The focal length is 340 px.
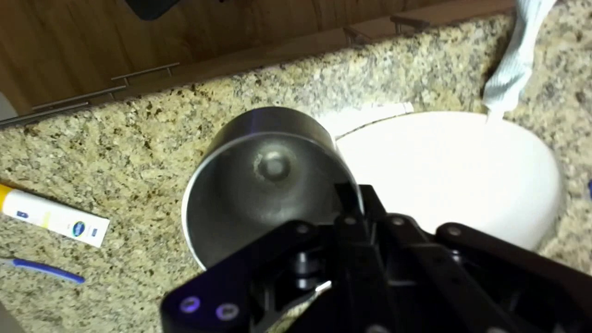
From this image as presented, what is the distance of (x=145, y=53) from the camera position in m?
1.323

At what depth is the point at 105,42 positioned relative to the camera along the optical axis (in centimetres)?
131.2

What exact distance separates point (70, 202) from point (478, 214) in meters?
0.615

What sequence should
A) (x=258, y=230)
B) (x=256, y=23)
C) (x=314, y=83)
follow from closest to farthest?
(x=258, y=230), (x=314, y=83), (x=256, y=23)

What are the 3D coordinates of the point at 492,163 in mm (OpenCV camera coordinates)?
(272, -7, 471)

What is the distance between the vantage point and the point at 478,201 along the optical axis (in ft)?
1.647

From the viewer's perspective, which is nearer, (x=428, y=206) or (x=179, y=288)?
(x=179, y=288)

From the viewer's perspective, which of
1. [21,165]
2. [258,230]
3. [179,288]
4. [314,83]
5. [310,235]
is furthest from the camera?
[21,165]

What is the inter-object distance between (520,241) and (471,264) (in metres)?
0.514

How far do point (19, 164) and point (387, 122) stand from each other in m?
0.524

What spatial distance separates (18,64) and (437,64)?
163.1 centimetres

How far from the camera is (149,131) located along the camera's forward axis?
46.0 cm

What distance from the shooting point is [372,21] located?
1108 millimetres

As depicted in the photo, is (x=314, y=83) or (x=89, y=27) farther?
(x=89, y=27)

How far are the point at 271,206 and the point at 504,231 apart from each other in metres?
0.451

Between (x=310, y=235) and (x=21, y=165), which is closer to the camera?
(x=310, y=235)

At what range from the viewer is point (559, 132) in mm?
443

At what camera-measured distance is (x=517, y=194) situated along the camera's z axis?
0.494 m

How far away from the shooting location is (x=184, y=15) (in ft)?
4.119

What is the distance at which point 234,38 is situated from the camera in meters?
1.276

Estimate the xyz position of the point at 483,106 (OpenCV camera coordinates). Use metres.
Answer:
(0.241, -0.079, 0.436)

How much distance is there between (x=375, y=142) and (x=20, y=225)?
566 millimetres

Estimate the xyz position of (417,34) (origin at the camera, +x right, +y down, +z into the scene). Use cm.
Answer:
(14.4, -15.8, 40.1)
